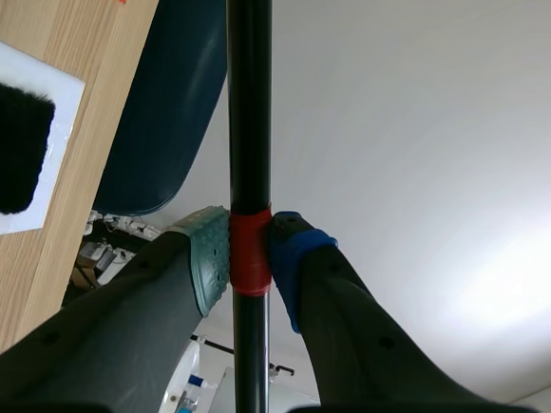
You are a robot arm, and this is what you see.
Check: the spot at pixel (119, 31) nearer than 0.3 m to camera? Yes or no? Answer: No.
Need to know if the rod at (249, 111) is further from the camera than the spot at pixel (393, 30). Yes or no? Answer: No.
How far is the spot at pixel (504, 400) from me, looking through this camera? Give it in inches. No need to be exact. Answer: The spot at pixel (504, 400) sits about 77 in away.
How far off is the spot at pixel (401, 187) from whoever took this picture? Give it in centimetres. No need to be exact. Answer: The camera is 128 cm from the spot at pixel (401, 187).
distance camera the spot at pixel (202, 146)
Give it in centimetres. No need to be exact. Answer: Close to 144 cm.
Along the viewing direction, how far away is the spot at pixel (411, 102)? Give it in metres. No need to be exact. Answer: Approximately 1.08 m.
